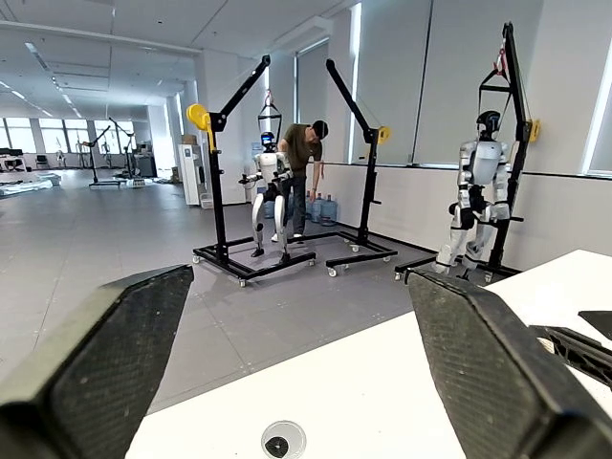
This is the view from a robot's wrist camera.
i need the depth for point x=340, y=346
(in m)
0.549

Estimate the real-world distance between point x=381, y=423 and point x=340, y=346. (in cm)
16.3

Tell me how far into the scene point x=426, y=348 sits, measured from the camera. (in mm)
87

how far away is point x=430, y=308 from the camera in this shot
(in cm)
8.2

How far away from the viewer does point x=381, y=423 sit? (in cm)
39.9

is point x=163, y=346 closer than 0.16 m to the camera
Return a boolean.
True

